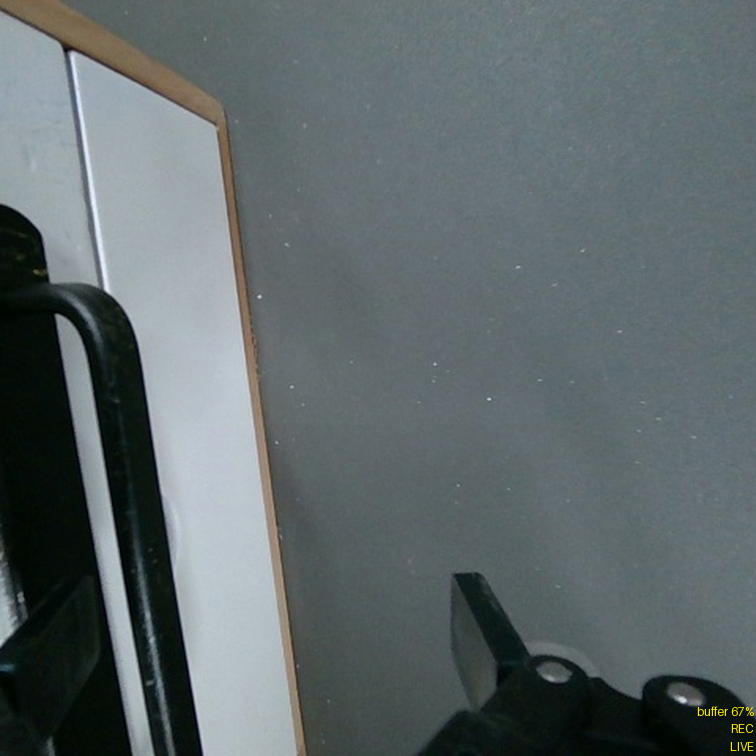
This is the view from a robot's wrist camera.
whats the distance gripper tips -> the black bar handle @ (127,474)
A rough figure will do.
2 inches
